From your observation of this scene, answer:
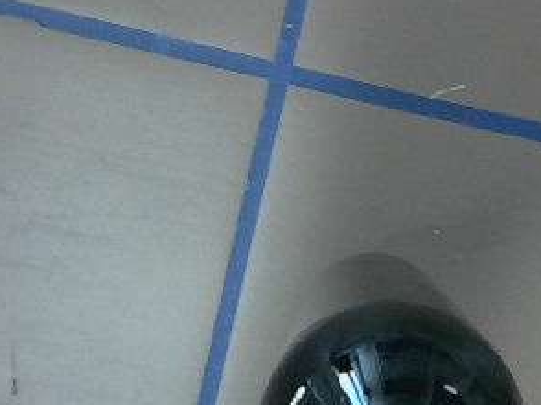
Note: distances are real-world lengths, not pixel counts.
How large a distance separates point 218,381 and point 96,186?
4.79 inches

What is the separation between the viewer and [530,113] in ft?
1.427

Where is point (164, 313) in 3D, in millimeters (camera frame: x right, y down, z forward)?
(-56, 60, 459)

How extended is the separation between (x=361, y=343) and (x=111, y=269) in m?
0.270

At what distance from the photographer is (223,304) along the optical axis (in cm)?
45.6

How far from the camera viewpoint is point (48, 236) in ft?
1.504

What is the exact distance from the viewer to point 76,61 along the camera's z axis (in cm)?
44.8

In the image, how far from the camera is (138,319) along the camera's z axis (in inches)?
18.11

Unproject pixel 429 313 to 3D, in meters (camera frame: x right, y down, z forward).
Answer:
(0.042, 0.029, 0.219)

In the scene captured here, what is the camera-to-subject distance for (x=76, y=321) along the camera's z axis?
462 millimetres

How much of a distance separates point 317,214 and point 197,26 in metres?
0.113

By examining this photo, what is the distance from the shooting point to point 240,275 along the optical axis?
454mm

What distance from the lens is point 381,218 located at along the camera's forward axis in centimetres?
44.6

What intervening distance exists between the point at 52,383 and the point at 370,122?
221 mm

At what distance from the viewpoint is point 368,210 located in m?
0.446

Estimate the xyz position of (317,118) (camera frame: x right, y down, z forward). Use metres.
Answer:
(0.024, -0.043, 0.443)

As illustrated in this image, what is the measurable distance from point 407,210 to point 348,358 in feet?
0.803

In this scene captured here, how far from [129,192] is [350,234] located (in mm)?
117
